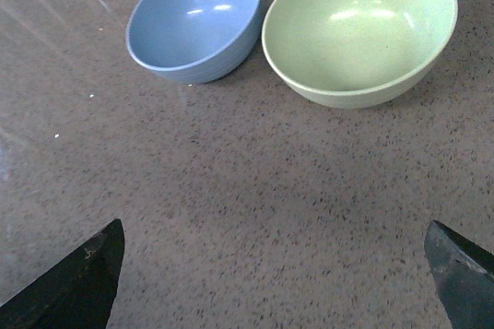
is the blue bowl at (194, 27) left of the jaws Yep
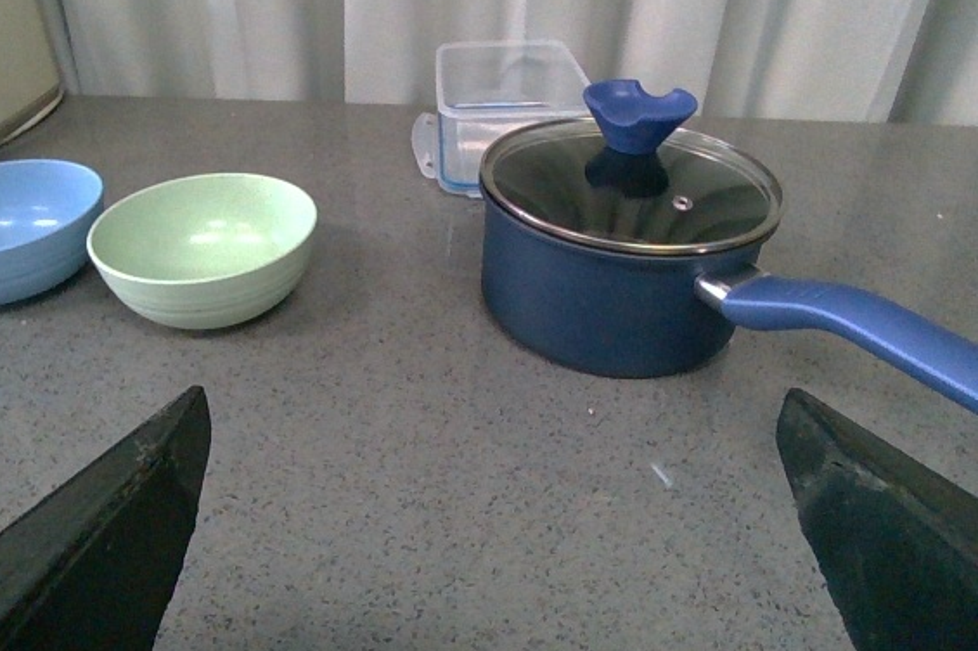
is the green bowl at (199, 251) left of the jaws Yep
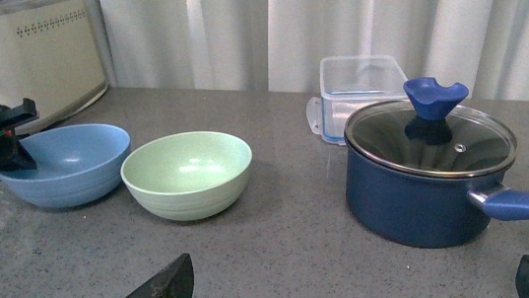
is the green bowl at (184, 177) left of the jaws Yep
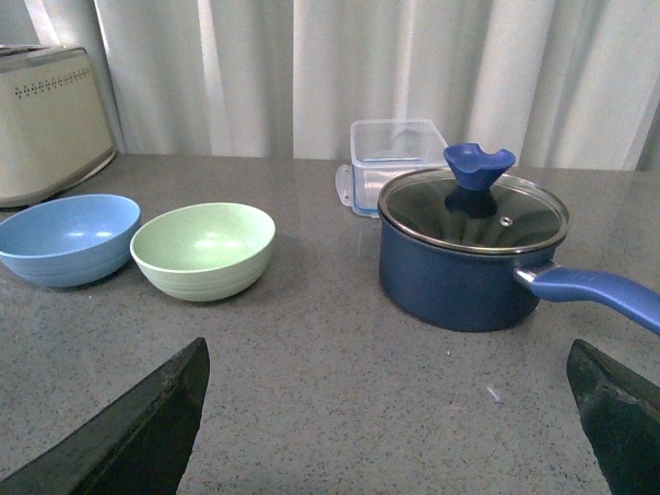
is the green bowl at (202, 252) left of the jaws Yep
